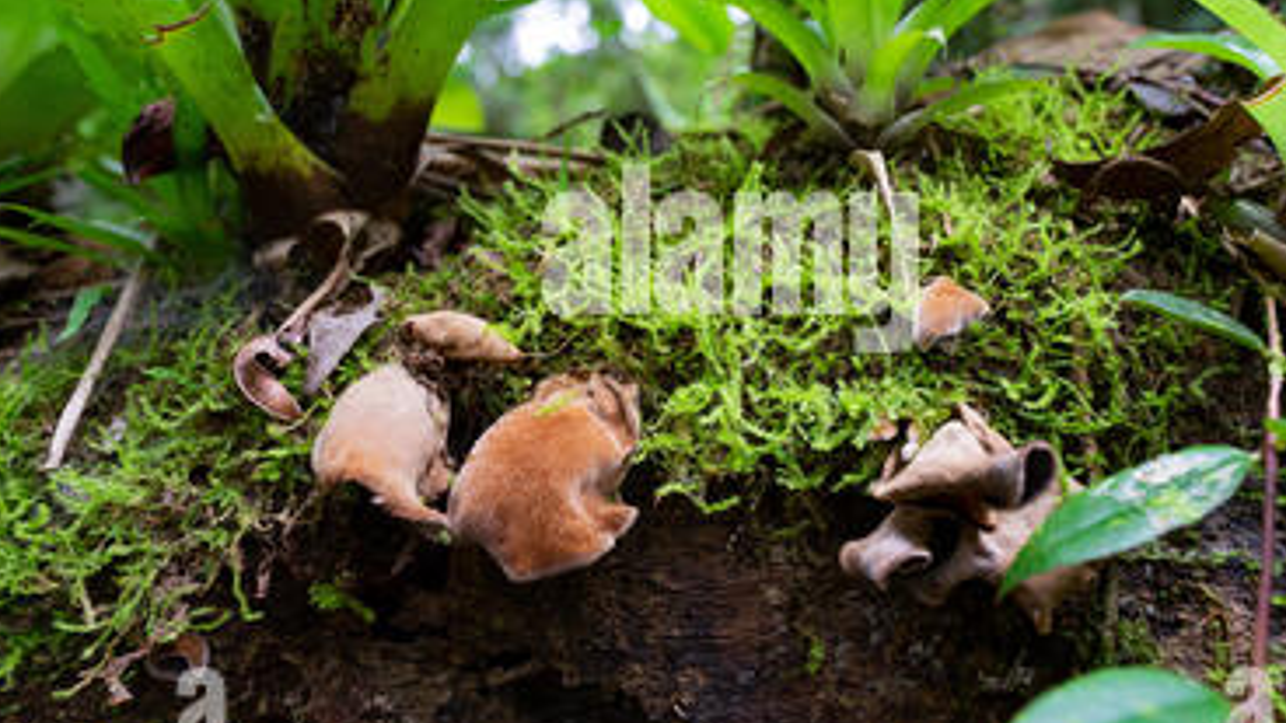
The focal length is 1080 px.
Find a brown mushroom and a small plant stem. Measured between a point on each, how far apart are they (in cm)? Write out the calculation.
Brown mushroom: at (550, 480), depth: about 25.0 cm
Small plant stem: at (1266, 529), depth: about 24.6 cm
Gap across the image: about 16.4 cm
Depth gap = 25.0 - 24.6 = 0.4 cm
Total distance = sqrt(gap across the image^2 + depth gap^2) = sqrt(16.4^2 + 0.4^2) = 16.4 cm
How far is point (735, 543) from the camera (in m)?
0.27
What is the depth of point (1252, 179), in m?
0.34
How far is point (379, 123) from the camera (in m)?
0.36
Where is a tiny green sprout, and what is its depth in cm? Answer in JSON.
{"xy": [875, 12], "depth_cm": 34.9}
